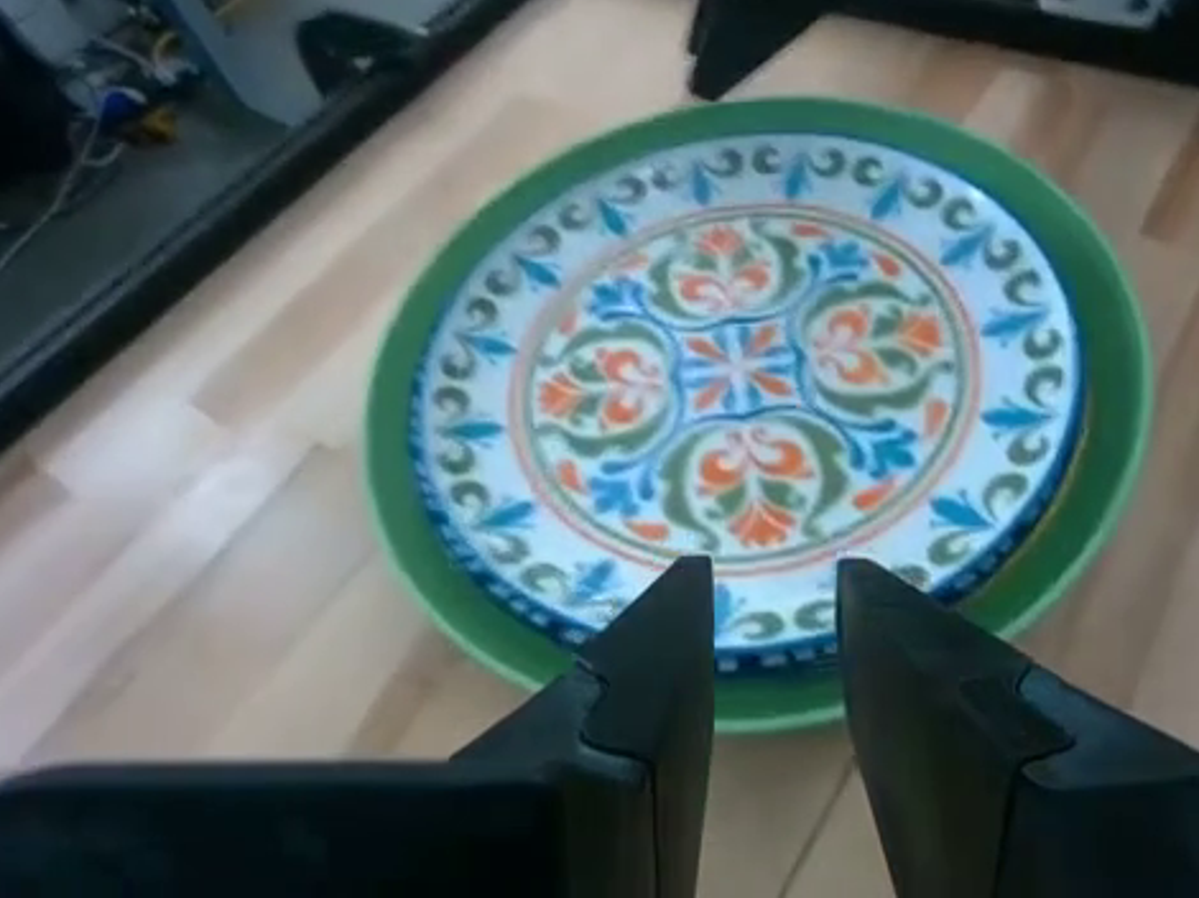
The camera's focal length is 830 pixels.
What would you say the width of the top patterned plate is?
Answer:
Measured across, the top patterned plate comes to 7.9in.
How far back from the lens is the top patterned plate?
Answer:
Along the camera's viewing axis, the top patterned plate is 10.4in out.
